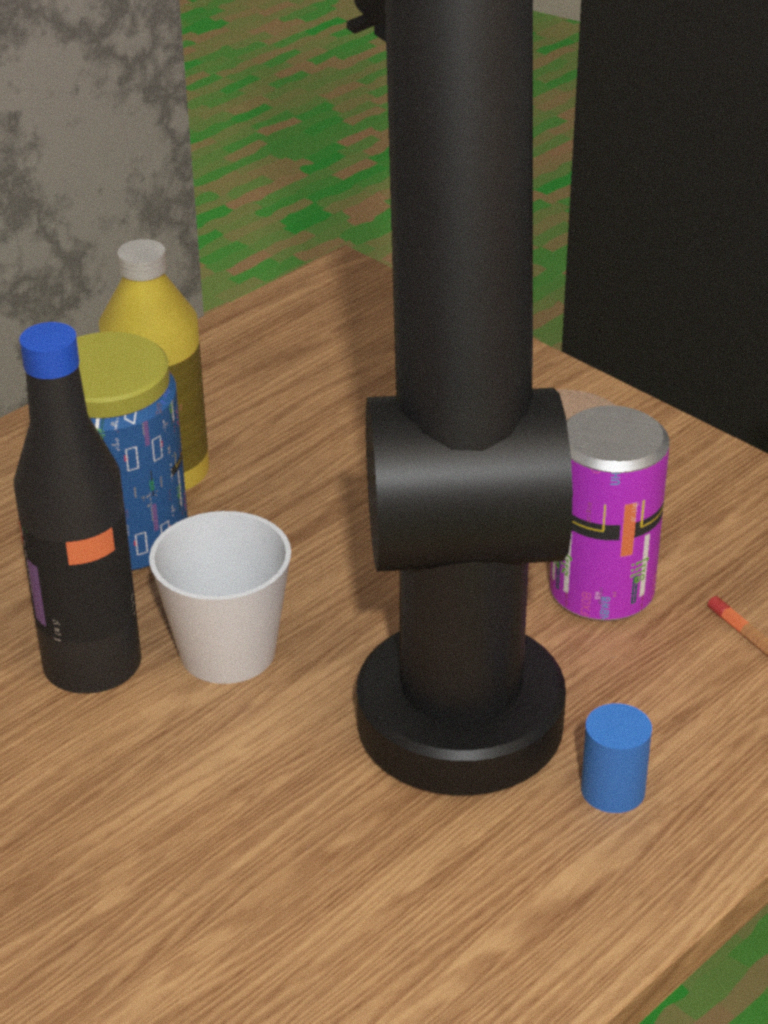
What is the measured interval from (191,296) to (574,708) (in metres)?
0.763

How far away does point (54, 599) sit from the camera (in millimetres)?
1098

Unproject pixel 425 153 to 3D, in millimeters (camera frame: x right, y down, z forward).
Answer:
(20, -170, 911)

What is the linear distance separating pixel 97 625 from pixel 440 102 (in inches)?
15.18

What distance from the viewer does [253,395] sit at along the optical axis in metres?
1.390

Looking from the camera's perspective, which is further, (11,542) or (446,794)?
(11,542)

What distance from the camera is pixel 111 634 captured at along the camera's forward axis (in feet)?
3.676

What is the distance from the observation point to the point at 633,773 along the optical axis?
104.4 centimetres

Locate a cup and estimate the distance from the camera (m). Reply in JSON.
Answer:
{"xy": [223, 568], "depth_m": 1.171}

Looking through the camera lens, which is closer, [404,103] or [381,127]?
[404,103]

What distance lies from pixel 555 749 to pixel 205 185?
2214mm

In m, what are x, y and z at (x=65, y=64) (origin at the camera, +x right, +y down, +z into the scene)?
(-0.255, -0.359, 1.538)

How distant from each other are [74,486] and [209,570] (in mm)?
141

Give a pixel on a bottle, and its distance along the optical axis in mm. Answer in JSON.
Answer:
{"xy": [73, 525], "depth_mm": 1064}

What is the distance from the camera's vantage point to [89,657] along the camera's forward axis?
3.686ft

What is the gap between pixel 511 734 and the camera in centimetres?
106.0

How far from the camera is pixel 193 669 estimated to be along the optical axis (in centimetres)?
114.7

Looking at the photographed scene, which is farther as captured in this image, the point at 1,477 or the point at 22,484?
the point at 1,477

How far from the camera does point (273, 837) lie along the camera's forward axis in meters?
1.048
